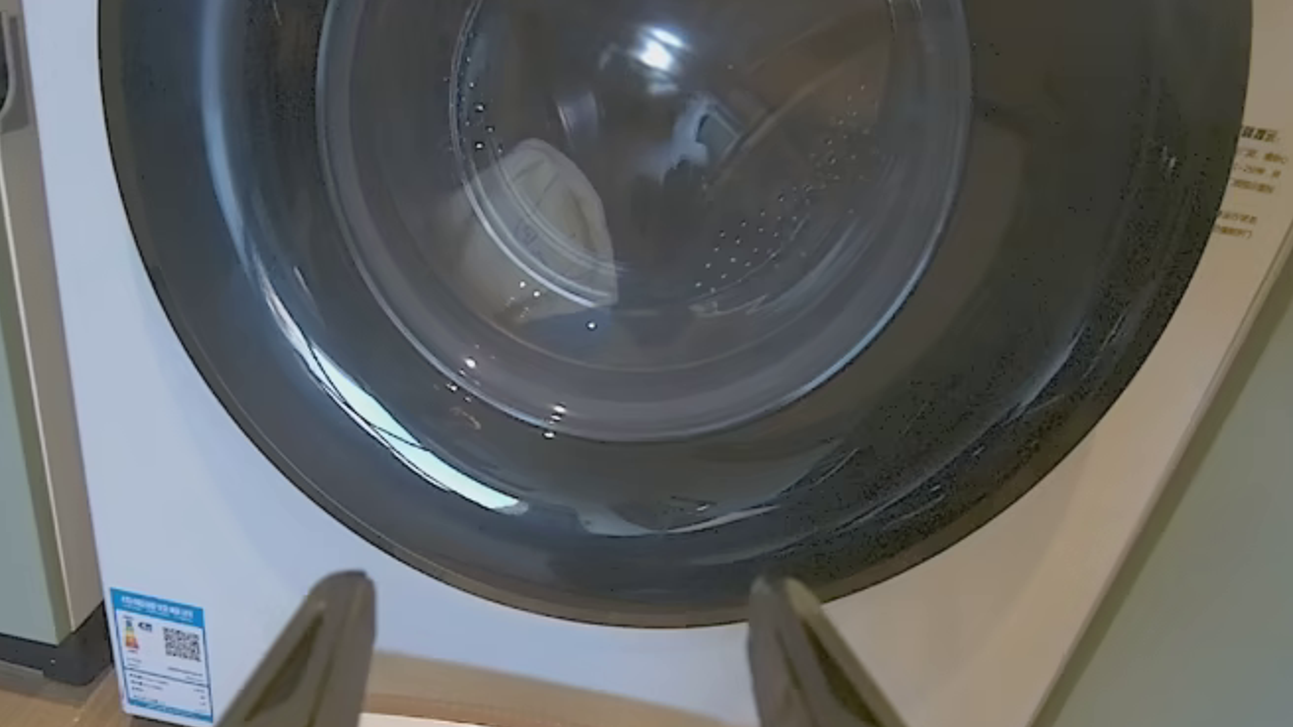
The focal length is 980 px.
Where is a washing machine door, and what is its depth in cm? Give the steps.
Position in the image: (1073, 172)
Edges: (123, 201), (1221, 201)
Apparent span = 1221 - 123 = 1098 px
Actual span ≈ 48.5 cm
Depth = focal length · actual span / apparent span = 980 · 48.5 / 1098 = 43.3 cm
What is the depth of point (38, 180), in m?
0.526
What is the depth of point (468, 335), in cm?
53.7
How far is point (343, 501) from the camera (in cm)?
54.2
